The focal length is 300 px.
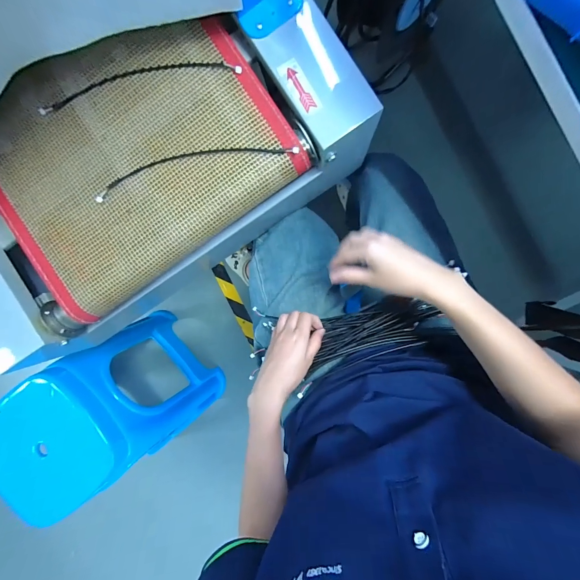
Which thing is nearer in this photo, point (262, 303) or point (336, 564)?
point (336, 564)

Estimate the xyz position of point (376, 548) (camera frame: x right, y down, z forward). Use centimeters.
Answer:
(6.3, 18.9, 21.6)

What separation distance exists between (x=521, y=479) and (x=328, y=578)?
0.508 feet

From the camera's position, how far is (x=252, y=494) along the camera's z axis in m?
0.355

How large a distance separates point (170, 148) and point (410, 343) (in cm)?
41.5

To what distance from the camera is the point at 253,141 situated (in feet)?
1.236

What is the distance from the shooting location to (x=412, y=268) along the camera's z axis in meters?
0.321

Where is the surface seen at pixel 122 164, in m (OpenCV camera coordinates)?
(-0.225, -0.169, 0.399)

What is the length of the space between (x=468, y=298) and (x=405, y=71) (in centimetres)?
89.8

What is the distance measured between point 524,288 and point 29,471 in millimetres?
1321

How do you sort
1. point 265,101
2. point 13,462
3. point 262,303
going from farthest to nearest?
1. point 13,462
2. point 262,303
3. point 265,101

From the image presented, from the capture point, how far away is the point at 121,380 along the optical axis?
36.10 inches

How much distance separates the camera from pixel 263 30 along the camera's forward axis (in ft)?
1.176

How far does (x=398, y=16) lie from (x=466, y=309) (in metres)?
0.832

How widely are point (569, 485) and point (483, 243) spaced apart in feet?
2.884

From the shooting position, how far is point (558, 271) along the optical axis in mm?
814

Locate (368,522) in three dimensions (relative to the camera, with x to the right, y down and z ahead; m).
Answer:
(0.062, 0.185, 0.236)

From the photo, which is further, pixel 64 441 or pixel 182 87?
pixel 64 441

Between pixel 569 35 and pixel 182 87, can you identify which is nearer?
pixel 569 35

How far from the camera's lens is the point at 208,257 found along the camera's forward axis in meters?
0.959

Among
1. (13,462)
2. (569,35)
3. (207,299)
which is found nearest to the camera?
(569,35)

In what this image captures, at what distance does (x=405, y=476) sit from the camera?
0.847 ft

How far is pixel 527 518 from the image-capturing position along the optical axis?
7.56 inches
